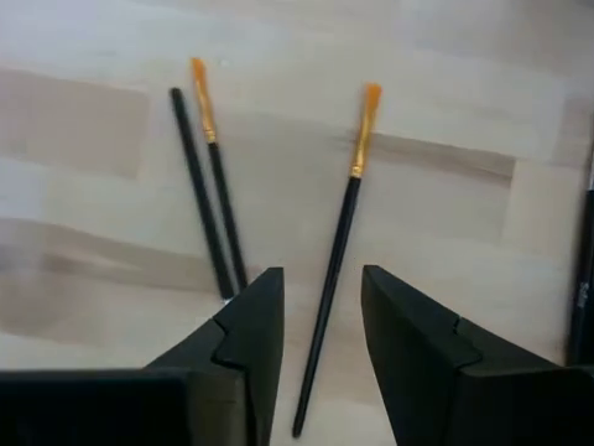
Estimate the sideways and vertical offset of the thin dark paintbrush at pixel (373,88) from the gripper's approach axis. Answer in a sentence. Go 2.8 centimetres to the right and 4.8 centimetres up.
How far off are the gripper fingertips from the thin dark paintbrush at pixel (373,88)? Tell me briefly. 12.3 centimetres in a straight line.
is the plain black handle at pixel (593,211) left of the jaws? nope
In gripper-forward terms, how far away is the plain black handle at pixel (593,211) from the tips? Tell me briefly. About 8.6 centimetres along the axis.
